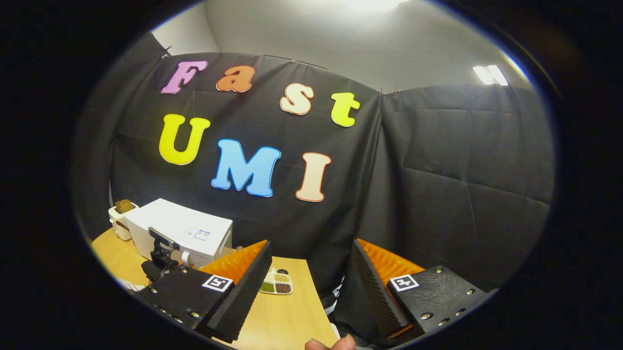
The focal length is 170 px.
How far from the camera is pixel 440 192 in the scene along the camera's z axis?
540 mm

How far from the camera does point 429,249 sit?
0.486m

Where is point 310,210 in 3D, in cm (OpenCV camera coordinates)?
(-0.5, 21.4, 84.8)

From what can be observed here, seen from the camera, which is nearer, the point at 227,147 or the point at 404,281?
the point at 404,281

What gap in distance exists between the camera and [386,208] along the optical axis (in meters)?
0.760

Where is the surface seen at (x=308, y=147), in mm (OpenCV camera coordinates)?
(-13, -167, 850)

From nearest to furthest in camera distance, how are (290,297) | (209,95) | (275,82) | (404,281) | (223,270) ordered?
(404,281) → (223,270) → (290,297) → (209,95) → (275,82)

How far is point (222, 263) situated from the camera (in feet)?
0.299

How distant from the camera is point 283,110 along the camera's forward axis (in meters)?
0.804

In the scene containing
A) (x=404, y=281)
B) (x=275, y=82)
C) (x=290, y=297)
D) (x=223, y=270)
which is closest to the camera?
(x=404, y=281)

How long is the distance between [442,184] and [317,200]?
0.642 m

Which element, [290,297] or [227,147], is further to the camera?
[227,147]

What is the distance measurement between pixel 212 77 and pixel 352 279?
1.501 meters

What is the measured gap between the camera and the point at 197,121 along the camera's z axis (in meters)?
0.656

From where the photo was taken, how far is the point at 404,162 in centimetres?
75.2

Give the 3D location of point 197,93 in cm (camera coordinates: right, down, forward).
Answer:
(-65.0, -52.5, 63.2)

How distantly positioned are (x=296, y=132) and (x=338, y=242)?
2.433 feet

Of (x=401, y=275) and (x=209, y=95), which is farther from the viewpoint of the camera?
(x=209, y=95)

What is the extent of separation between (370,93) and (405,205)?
916 mm

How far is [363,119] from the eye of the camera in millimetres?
961

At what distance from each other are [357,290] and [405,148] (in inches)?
35.36

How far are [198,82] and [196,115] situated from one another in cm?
25.7

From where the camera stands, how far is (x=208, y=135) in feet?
2.251
